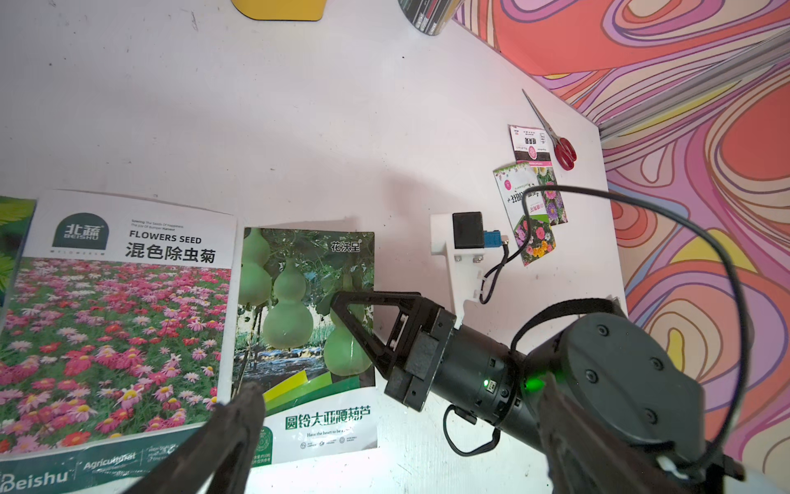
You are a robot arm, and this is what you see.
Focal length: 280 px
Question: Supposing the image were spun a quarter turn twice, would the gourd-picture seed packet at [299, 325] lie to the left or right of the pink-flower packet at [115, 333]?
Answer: left

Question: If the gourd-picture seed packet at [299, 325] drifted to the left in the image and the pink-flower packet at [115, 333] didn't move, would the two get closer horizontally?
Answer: yes

